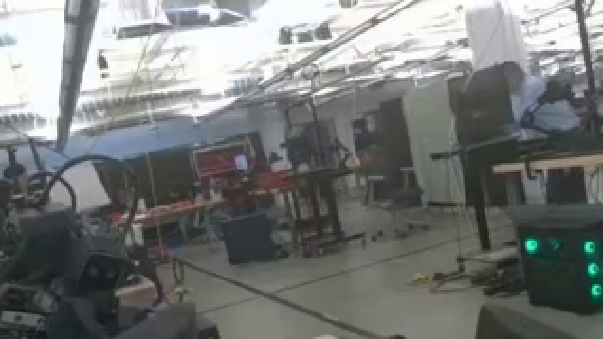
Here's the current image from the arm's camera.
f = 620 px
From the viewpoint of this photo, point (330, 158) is 520.6 centimetres away.
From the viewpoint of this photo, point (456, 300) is 397.3 centimetres away.
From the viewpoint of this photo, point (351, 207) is 517.0 centimetres away.
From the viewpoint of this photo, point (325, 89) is 522.4 centimetres away.
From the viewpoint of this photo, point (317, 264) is 516.3 centimetres away.
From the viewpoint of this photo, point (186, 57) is 514.5 centimetres away.
